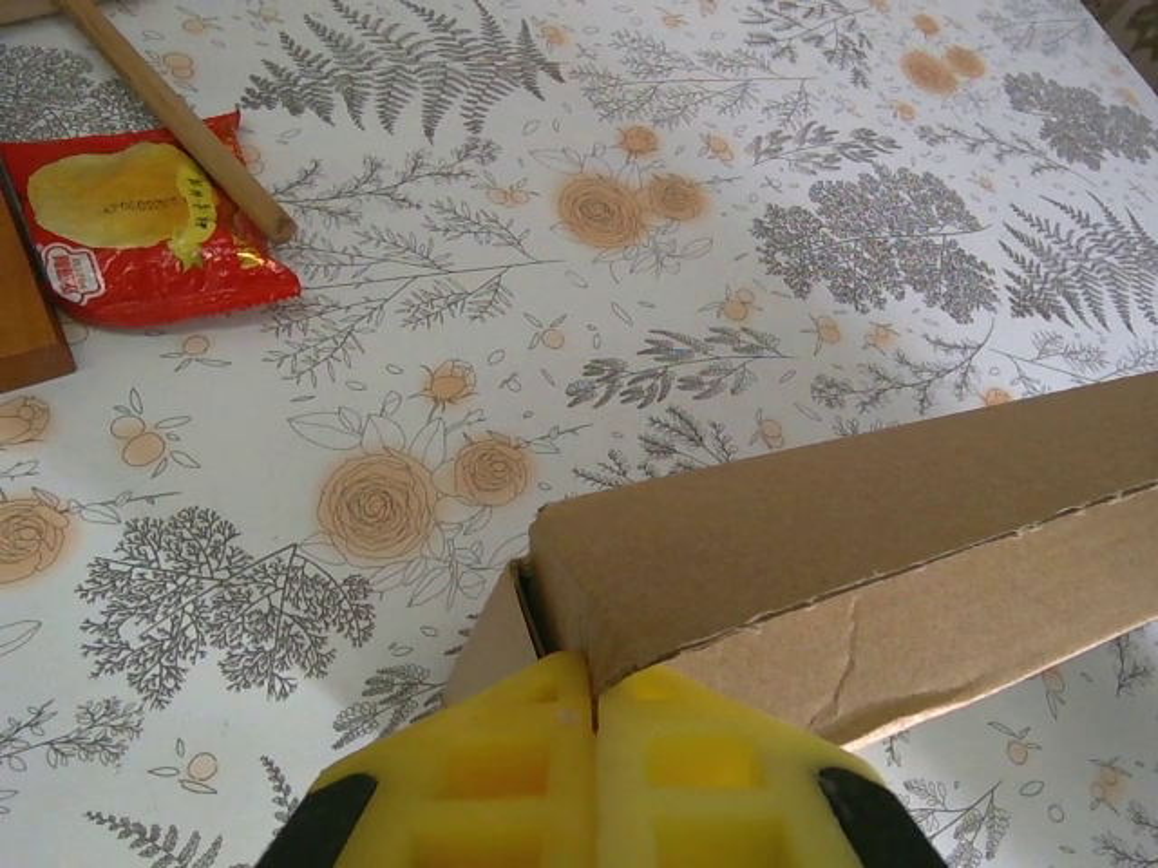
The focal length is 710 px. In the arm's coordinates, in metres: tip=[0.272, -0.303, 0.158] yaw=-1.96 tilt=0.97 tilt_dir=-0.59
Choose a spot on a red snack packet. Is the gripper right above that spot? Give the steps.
Red snack packet: at (142, 245)
Spot straight below the gripper: (467, 759)
Error right in the picture ~ -0.124 m
Error up in the picture ~ 0.154 m
Picture right, in the arm's axes = (cos(yaw), sin(yaw)) = (cos(-1.96), sin(-1.96)) = (-0.379, -0.925)
Picture up, in the arm's axes = (-sin(yaw), cos(yaw)) = (0.925, -0.379)
Move = error right * picture right + error up * picture up = -0.124 * (-0.379, -0.925) + 0.154 * (0.925, -0.379) = (0.189, 0.056) m
Goal = tip + move = (0.272, -0.303) + (0.189, 0.056) = (0.461, -0.247) m
Length of the move = sqrt(0.189**2 + 0.056**2) = 0.197 m
Lined up (within 0.02 m)? 0.197 >= 0.02, so no
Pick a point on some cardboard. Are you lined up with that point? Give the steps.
Cardboard: at (865, 583)
Spot straight below the gripper: (467, 759)
Error right in the picture ~ 0.038 m
Error up in the picture ~ 0.016 m
Picture right, in the arm's axes = (cos(yaw), sin(yaw)) = (cos(-1.96), sin(-1.96)) = (-0.379, -0.925)
Picture up, in the arm's axes = (-sin(yaw), cos(yaw)) = (0.925, -0.379)
Move = error right * picture right + error up * picture up = 0.038 * (-0.379, -0.925) + 0.016 * (0.925, -0.379) = (0.000, -0.041) m
Goal = tip + move = (0.272, -0.303) + (0.000, -0.041) = (0.272, -0.344) m
Length of the move = sqrt(0.000**2 + (-0.041)**2) = 0.041 m
Lined up (within 0.02 m)? 0.041 >= 0.02, so no
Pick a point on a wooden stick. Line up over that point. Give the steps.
Wooden stick: at (223, 167)
Spot straight below the gripper: (467, 759)
Error right in the picture ~ -0.108 m
Error up in the picture ~ 0.197 m
Picture right, in the arm's axes = (cos(yaw), sin(yaw)) = (cos(-1.96), sin(-1.96)) = (-0.379, -0.925)
Picture up, in the arm's axes = (-sin(yaw), cos(yaw)) = (0.925, -0.379)
Move = error right * picture right + error up * picture up = -0.108 * (-0.379, -0.925) + 0.197 * (0.925, -0.379) = (0.223, 0.025) m
Goal = tip + move = (0.272, -0.303) + (0.223, 0.025) = (0.495, -0.278) m
Length of the move = sqrt(0.223**2 + 0.025**2) = 0.224 m
Lined up already (within 0.02 m)? 0.224 >= 0.02, so no
